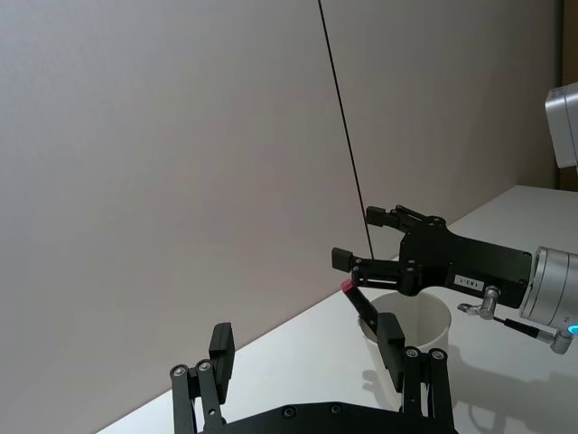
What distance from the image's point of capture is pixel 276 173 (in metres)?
0.521

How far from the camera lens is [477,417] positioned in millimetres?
351

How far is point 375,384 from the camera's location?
0.418 meters

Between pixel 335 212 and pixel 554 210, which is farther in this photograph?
pixel 554 210

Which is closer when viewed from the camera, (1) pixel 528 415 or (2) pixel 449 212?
(1) pixel 528 415

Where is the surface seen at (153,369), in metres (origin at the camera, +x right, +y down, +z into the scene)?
(-0.190, 0.217, 0.487)

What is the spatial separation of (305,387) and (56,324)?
0.310m

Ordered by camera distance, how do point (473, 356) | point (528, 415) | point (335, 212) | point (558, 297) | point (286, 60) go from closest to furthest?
point (558, 297), point (528, 415), point (473, 356), point (286, 60), point (335, 212)

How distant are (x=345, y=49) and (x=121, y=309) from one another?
1.583ft

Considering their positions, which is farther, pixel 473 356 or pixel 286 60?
pixel 286 60

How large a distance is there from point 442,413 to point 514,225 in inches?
25.05

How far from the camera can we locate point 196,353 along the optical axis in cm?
51.4

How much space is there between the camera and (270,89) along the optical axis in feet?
1.612

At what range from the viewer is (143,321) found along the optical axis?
1.539ft

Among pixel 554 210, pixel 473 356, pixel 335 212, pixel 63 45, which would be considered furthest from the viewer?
pixel 554 210

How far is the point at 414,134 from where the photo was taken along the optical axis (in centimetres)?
63.1

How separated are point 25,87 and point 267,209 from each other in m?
0.315

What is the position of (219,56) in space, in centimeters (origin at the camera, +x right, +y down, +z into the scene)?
(-9.0, -19.8, 45.2)

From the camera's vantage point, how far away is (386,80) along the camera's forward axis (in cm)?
57.9

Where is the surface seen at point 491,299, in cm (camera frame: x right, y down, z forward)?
(14.6, 6.4, 25.6)

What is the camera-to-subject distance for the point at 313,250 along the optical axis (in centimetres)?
57.9

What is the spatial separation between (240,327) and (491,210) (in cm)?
55.5

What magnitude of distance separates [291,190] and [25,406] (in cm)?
42.8
